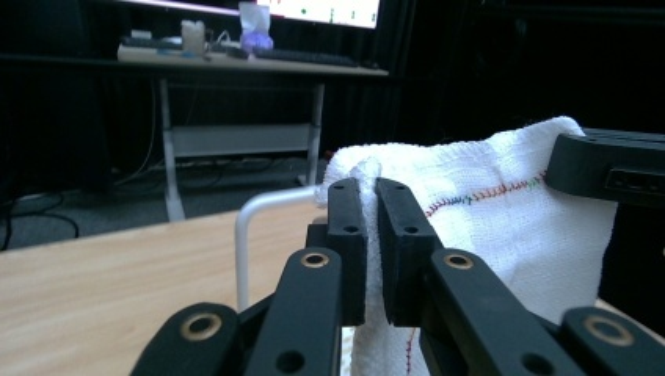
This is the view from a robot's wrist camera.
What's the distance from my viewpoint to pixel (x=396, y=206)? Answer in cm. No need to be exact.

9 cm

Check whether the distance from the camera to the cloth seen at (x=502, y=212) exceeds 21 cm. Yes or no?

no

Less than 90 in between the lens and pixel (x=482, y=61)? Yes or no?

yes

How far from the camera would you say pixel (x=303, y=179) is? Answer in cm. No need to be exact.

208 cm

